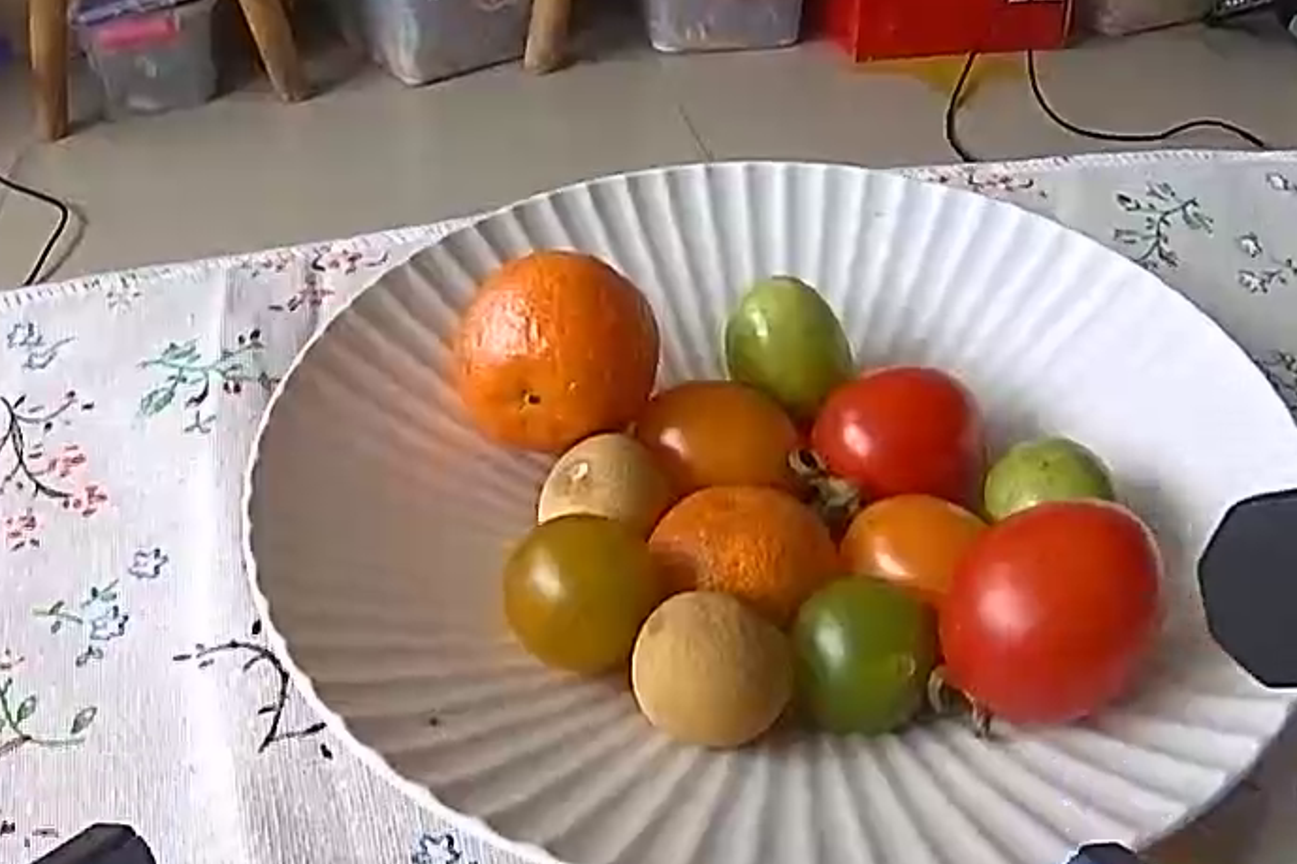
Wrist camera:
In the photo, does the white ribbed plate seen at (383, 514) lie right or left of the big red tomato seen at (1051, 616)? Left.
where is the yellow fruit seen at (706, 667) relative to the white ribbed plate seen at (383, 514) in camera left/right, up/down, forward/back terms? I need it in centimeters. 6.0 cm to the right / 2.5 cm down / 4.1 cm back.
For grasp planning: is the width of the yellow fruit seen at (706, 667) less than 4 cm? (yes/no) Yes.
